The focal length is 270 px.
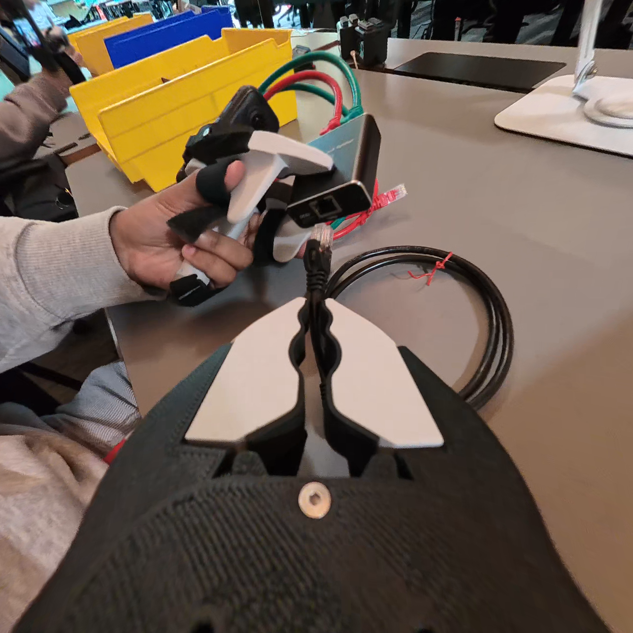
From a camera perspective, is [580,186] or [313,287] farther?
[580,186]

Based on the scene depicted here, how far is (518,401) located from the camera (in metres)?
0.156

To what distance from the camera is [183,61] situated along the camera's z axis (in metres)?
0.465

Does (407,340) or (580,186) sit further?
(580,186)

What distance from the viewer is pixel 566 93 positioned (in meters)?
0.337

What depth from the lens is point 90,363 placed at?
1149 mm

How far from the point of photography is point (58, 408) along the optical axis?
0.321 metres

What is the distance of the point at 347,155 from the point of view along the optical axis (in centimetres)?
15.3

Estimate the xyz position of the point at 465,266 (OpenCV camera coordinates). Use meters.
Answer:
(0.114, -0.038, 0.204)

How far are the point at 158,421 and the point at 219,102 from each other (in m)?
0.442

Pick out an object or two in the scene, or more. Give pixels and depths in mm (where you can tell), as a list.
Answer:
- black ethernet cord (316,274)
- blue bin (164,37): 607 mm
- black mat (479,70): 433 mm
- grey table (497,205): 252 mm
- white monitor stand (565,109): 317 mm
- switch (356,161): 147 mm

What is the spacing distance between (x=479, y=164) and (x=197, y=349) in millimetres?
347

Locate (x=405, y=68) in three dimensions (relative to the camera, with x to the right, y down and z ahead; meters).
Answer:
(0.166, -0.464, 0.497)

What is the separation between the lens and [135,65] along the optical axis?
0.431 m

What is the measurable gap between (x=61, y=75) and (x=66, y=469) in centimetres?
101.2

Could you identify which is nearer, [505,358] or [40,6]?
[505,358]

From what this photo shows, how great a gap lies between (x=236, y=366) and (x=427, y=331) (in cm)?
14.9

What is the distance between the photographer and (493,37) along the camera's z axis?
139.4 cm
